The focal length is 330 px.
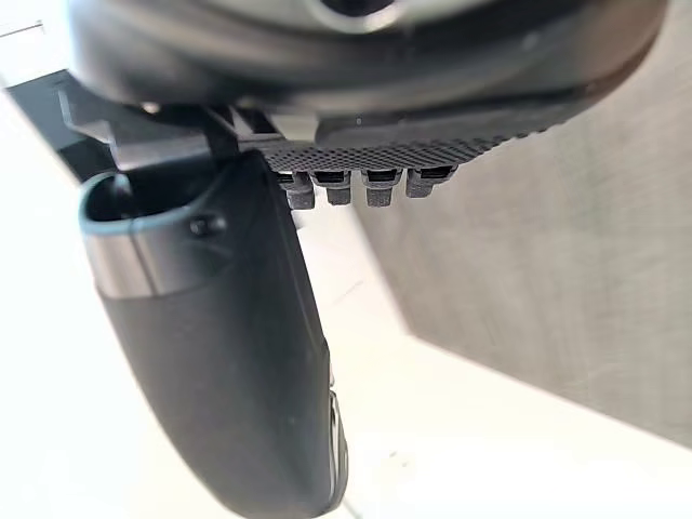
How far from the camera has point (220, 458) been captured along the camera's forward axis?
0.066 m

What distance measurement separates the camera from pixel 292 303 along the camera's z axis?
2.52 inches

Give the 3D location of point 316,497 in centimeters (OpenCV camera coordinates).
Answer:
(-0.9, 5.8, 8.3)

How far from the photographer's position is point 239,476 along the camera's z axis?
70 millimetres

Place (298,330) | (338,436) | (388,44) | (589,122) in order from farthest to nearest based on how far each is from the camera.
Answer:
(589,122) > (338,436) > (298,330) > (388,44)

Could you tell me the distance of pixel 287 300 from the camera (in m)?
0.062

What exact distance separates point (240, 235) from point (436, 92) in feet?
0.118

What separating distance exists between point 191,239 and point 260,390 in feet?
0.099

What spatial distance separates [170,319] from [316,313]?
0.036m

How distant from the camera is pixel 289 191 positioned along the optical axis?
0.120m

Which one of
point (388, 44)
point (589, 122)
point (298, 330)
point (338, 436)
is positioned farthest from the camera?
point (589, 122)

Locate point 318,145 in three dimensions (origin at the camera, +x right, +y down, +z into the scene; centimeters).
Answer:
(-0.7, -2.4, 6.6)

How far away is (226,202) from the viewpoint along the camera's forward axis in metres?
0.050

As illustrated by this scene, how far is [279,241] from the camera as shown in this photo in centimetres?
6.1

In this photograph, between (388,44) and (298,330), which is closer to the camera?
(388,44)

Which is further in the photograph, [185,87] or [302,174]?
[302,174]

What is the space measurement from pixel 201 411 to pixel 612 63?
8.3 cm

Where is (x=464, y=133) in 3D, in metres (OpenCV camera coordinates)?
(0.020, -0.023, 0.059)

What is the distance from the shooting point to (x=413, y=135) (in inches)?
2.37

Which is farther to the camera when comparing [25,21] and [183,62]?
[25,21]

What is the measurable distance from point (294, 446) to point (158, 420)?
0.027m

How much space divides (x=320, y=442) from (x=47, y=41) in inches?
43.17

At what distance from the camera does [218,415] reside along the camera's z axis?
6.0 centimetres
